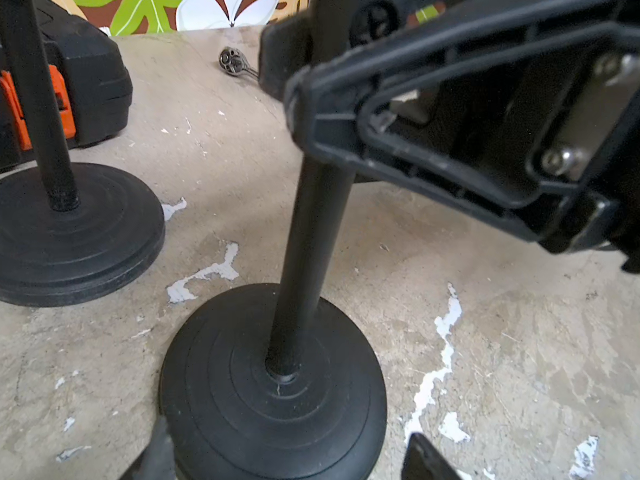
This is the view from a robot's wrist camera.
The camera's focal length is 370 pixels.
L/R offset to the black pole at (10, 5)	Left by 4.5 in.
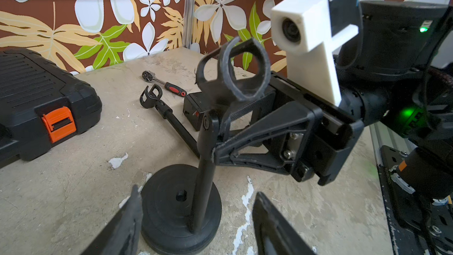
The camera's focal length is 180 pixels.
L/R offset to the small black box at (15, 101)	Left by 10.6 in.
